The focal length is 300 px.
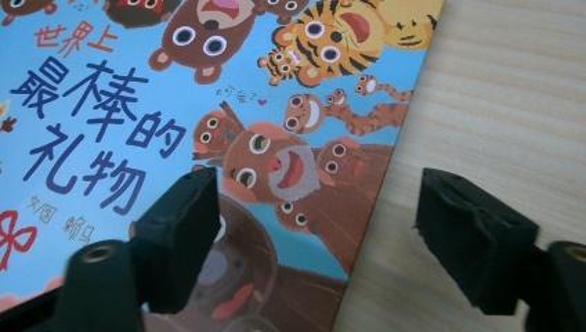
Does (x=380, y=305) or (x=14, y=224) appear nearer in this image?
(x=380, y=305)

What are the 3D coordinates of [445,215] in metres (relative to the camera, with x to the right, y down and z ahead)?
(0.039, 0.012, 0.075)

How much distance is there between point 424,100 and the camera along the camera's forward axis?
0.13 metres

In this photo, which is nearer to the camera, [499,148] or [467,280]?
[467,280]

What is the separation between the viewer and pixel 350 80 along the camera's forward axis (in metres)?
0.13

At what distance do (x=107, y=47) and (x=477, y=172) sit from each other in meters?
0.19

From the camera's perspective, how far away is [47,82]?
0.522ft

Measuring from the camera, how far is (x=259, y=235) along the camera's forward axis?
10.7cm

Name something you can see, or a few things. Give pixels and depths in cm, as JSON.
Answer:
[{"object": "cover", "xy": [208, 104], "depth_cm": 14.1}]

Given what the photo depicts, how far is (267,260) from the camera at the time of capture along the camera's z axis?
0.12 meters

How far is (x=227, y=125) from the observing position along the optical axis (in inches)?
5.37

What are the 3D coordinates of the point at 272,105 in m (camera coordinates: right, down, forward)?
(-0.009, -0.027, 0.136)

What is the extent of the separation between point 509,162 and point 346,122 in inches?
2.59

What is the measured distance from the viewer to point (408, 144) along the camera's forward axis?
12.5 cm

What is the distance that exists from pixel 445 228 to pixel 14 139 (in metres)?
0.20

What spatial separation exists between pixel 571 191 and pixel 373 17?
0.11 metres

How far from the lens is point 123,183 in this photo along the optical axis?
134 millimetres

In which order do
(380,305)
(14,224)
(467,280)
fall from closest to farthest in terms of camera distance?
(467,280)
(380,305)
(14,224)
